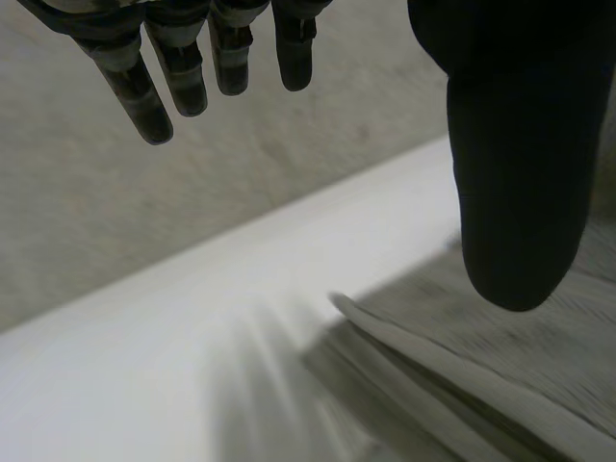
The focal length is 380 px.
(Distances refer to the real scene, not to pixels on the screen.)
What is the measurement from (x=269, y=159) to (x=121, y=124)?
0.848ft

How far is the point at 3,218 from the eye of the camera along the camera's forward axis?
0.602 metres

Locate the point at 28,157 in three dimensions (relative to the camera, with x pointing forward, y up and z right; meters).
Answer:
(0.589, 0.121, -0.441)

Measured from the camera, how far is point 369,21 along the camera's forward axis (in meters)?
0.706

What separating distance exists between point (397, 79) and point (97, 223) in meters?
0.633

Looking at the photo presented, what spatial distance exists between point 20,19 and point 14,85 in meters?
0.091

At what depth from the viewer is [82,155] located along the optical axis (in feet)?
2.014

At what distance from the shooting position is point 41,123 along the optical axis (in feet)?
1.906

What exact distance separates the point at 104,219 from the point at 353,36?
0.564 m

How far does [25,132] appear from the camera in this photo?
577 millimetres

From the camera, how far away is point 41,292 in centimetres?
65.5

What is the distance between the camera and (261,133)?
705 mm

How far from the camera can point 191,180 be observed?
0.687 metres

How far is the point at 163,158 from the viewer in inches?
25.94

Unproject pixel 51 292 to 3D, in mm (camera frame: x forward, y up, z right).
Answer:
(661, -102, -455)

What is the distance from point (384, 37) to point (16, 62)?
0.613 metres

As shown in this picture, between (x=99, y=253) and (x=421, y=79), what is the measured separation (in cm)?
70.7

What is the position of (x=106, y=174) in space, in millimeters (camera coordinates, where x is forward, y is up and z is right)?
(635, 101, -343)
